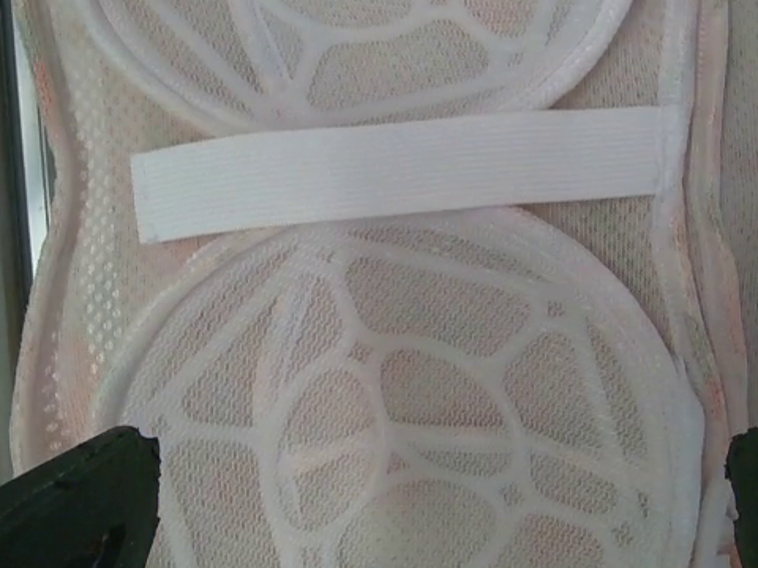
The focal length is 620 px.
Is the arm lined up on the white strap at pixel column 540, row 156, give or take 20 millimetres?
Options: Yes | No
No

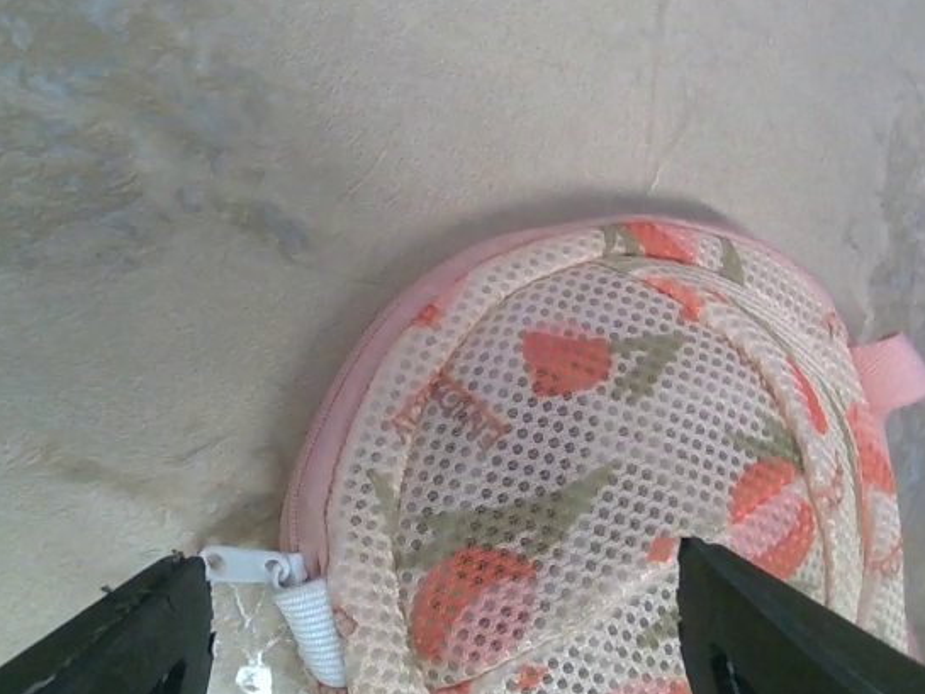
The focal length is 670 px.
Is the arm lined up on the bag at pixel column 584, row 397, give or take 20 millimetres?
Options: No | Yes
No

